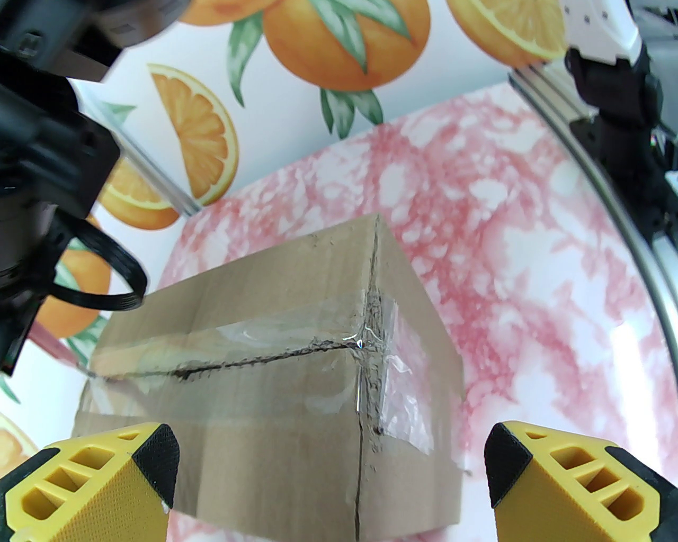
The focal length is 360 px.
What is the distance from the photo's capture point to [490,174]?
1.188 feet

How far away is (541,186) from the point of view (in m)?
0.314

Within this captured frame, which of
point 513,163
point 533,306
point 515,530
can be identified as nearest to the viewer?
point 515,530

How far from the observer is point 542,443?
71 mm

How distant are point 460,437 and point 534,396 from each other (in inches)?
2.41

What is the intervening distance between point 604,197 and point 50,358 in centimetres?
76.3

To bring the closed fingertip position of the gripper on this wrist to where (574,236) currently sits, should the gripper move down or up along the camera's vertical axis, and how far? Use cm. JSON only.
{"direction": "up", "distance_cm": 7.8}

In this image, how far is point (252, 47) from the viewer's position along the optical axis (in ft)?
1.639

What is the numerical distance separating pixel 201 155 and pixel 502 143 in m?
0.575

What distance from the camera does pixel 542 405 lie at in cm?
20.4

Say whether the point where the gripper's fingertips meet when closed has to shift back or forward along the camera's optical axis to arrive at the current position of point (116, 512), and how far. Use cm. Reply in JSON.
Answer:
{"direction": "back", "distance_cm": 3.7}

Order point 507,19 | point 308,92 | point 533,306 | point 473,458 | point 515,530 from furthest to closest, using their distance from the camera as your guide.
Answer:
point 308,92
point 507,19
point 533,306
point 473,458
point 515,530

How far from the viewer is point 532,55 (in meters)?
0.442

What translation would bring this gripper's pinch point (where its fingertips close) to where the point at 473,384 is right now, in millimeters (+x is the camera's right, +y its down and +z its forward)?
(114, 38, 152)

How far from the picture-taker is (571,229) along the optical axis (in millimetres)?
267

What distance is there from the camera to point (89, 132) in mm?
75

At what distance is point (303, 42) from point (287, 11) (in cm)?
6.2

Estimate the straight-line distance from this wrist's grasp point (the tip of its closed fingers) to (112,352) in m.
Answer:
0.197

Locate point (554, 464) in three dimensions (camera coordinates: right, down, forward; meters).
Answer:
(0.052, 0.045, 0.060)

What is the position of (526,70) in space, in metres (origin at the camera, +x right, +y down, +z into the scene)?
(0.331, -0.342, 0.452)

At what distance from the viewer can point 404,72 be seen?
518 millimetres

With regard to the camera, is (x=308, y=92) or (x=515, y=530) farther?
(x=308, y=92)

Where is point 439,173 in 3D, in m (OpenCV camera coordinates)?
(0.133, -0.120, 0.407)

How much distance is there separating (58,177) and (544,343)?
0.294m

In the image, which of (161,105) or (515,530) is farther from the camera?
(161,105)

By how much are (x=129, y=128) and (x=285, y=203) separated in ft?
1.365

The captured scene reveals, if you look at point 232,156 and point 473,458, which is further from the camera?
point 232,156
